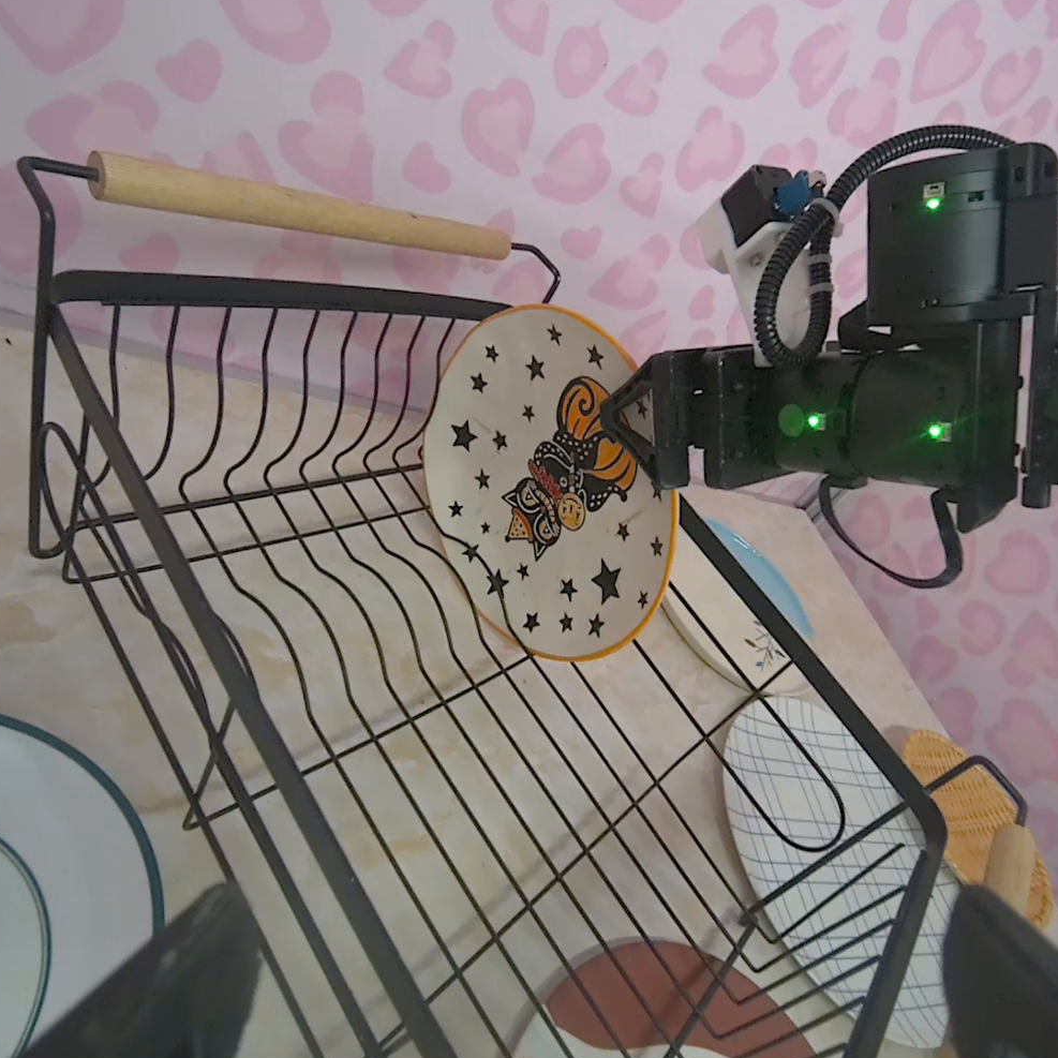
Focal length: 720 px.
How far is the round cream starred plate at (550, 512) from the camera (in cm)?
44.4
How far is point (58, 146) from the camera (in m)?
0.446
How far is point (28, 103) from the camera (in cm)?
42.7
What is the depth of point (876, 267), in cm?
30.0
